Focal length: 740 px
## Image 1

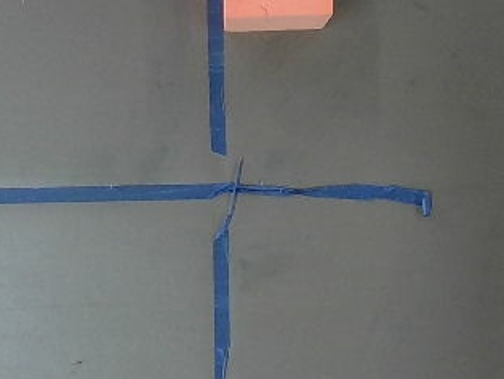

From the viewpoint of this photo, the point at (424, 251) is 48 cm away.
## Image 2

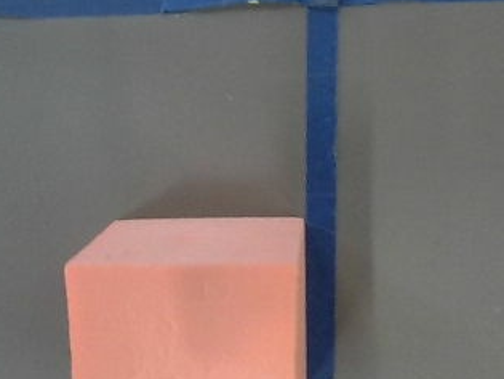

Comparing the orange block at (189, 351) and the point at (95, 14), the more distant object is the point at (95, 14).
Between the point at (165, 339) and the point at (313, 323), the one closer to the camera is the point at (165, 339).
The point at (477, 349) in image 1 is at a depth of 49 cm.
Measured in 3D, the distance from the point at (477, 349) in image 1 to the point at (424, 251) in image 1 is 7 cm.
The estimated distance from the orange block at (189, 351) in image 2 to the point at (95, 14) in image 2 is 11 cm.
